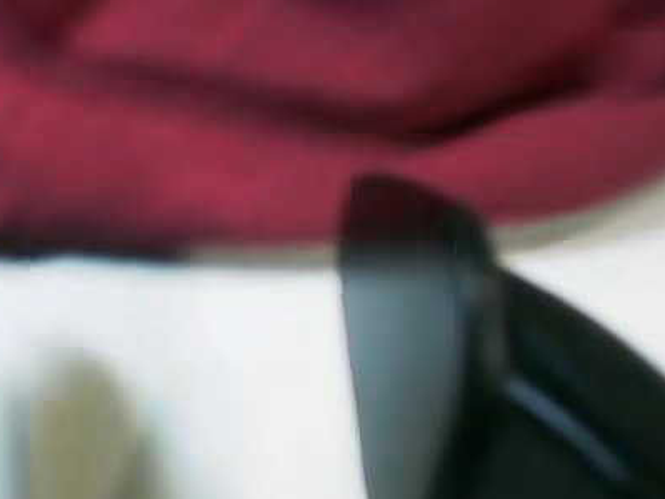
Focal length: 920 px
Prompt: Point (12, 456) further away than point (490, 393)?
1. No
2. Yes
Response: 2. Yes

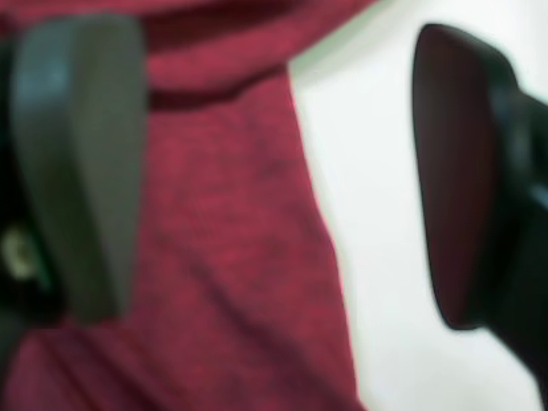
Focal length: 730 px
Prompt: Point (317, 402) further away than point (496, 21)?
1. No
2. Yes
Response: 1. No

